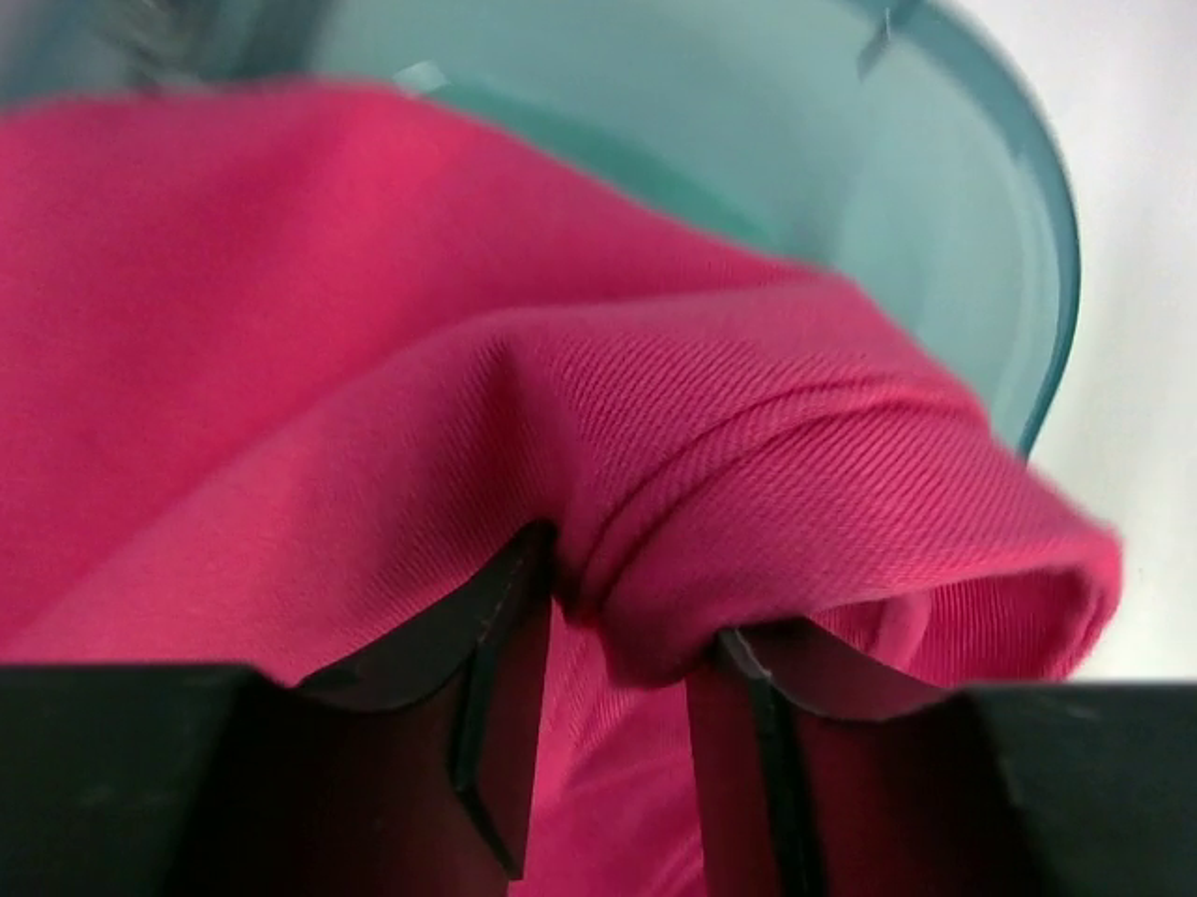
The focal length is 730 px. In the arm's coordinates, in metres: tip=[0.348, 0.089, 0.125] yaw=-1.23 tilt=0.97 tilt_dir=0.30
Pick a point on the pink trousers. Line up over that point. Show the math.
Pink trousers: pixel (749, 486)
Spot straight below the gripper: (612, 543)
Offset right in the image ~ 0.019 m
Offset up in the image ~ 0.010 m
Image right, in the arm's axes = (cos(yaw), sin(yaw)) = (cos(-1.23), sin(-1.23)) = (0.334, -0.942)
Image up, in the arm's axes = (-sin(yaw), cos(yaw)) = (0.942, 0.334)
Move = offset right * image right + offset up * image up = 0.019 * (0.334, -0.942) + 0.010 * (0.942, 0.334) = (0.016, -0.015) m
New position = tip + move = (0.348, 0.089) + (0.016, -0.015) = (0.364, 0.074) m
Length of the move = sqrt(0.016**2 + (-0.015)**2) = 0.022 m
Lined up to begin with (within 0.02 m)? 0.022 >= 0.02, so no
